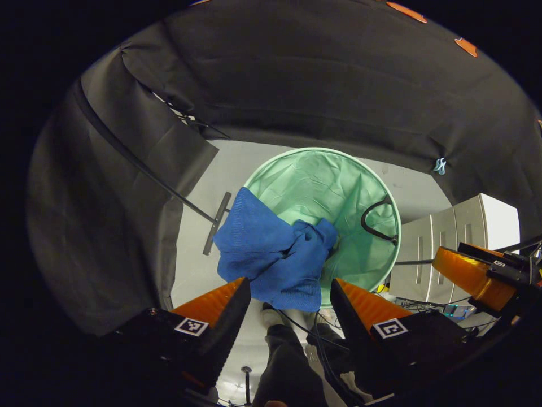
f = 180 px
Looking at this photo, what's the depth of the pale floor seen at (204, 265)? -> ~741 mm
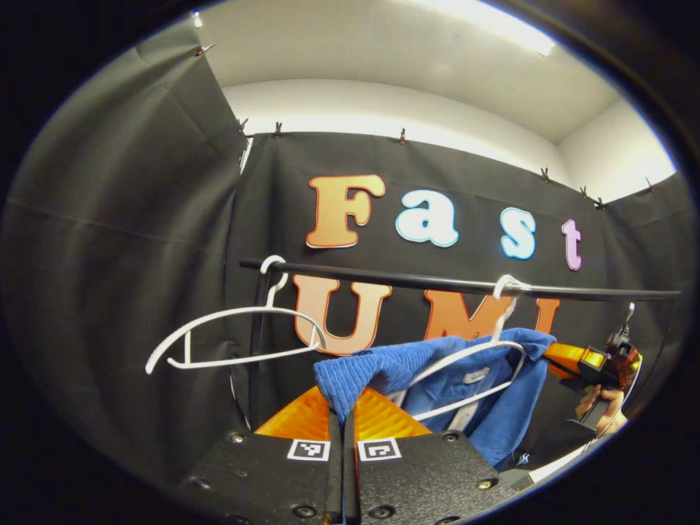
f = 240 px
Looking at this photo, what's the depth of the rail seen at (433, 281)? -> ~266 mm
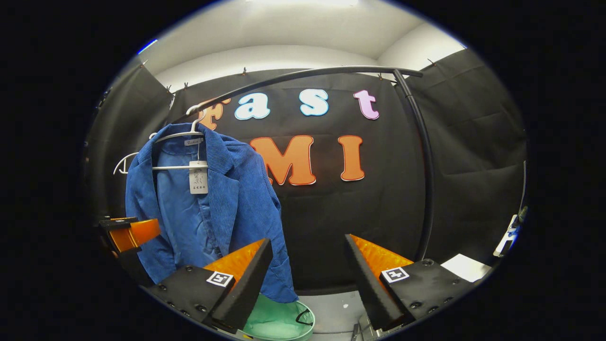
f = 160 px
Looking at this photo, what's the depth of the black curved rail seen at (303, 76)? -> ~245 mm
